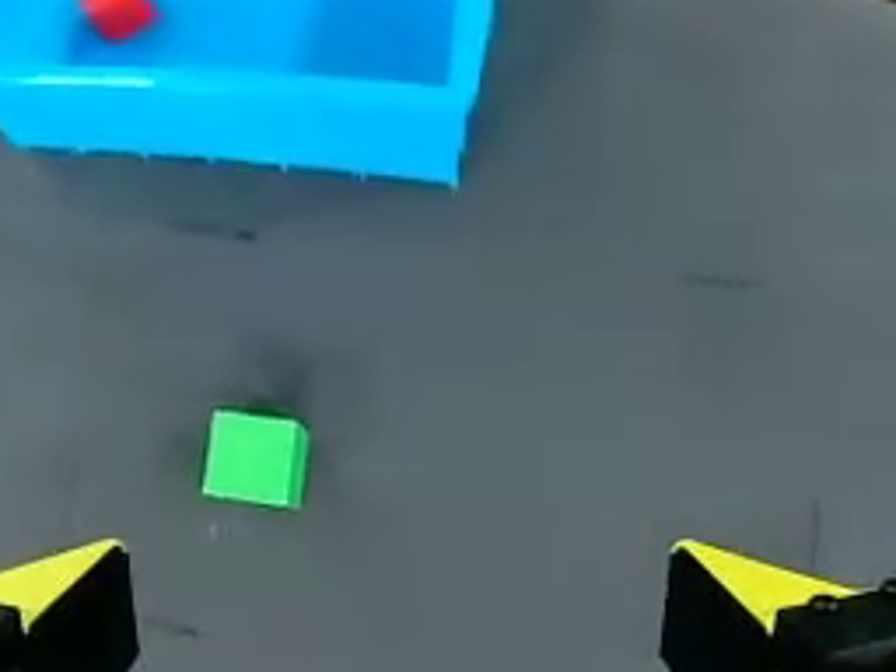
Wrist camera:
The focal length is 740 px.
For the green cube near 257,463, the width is 3.6 cm.
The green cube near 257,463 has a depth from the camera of 23.9 cm.
